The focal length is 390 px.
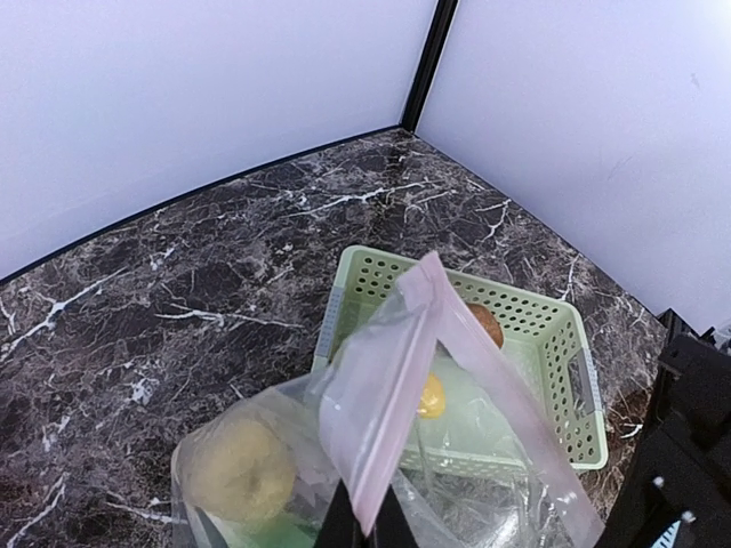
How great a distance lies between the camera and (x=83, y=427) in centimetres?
29.6

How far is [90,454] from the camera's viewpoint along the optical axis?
28.2 centimetres

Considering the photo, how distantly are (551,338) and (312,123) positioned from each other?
53.4 cm

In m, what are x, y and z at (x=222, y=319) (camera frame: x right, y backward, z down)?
(-0.149, -0.417, 0.048)

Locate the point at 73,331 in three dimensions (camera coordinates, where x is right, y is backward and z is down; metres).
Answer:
(-0.316, -0.357, 0.063)

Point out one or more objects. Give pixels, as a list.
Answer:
- pinkish zipper [394,394]

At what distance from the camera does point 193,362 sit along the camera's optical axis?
374 millimetres

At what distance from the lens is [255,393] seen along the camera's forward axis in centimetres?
36.8

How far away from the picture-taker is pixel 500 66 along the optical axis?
0.685m

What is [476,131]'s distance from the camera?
79.3cm

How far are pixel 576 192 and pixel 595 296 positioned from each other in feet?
0.747

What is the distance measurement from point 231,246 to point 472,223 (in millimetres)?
393

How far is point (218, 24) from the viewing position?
1.382 feet

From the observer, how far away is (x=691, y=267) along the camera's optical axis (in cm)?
56.1

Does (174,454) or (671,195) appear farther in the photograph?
(671,195)

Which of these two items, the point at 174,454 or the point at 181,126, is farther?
the point at 181,126

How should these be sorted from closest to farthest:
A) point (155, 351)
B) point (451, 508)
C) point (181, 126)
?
point (451, 508), point (155, 351), point (181, 126)

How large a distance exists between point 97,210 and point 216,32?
29.2 centimetres
